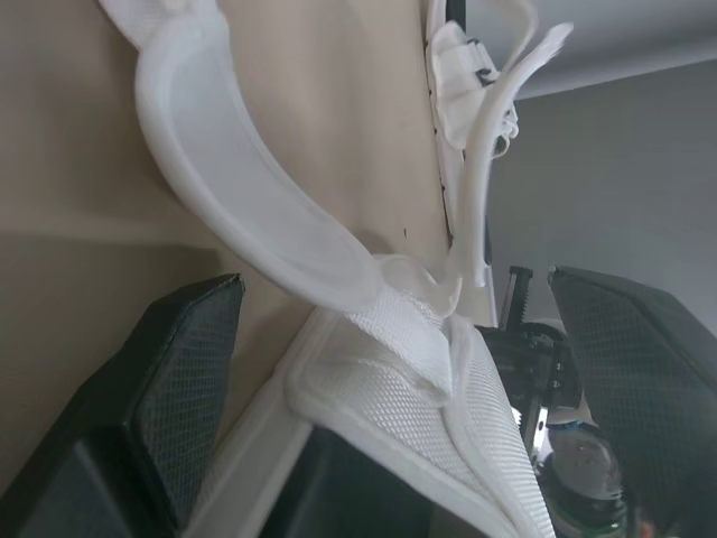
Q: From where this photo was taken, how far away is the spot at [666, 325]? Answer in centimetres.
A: approximately 6.6 centimetres
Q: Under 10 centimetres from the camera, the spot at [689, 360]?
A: yep
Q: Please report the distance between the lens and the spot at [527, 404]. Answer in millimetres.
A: approximately 252 millimetres
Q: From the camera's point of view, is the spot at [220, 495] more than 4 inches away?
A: nope
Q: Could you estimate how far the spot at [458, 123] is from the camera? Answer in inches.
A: approximately 15.0 inches
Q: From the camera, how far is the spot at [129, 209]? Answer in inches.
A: approximately 3.2 inches
